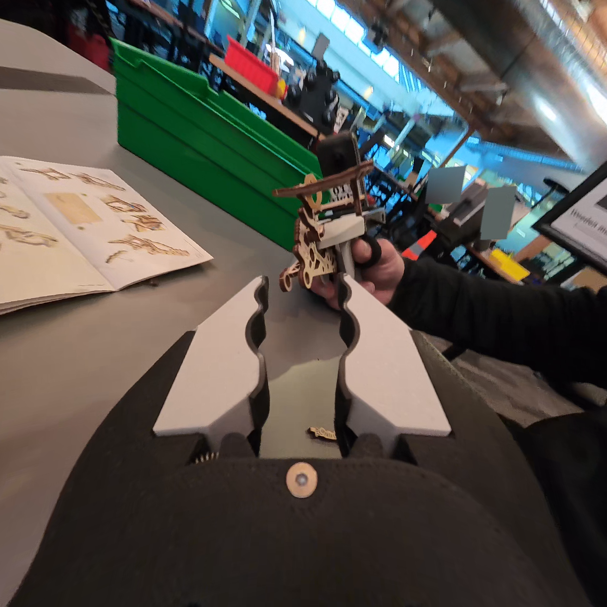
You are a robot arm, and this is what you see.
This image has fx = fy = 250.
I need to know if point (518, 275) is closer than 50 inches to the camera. nope
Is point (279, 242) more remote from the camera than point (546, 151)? nope
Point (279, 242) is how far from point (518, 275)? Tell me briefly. The vector from point (518, 275) to point (279, 242) has a length of 109.3 inches.
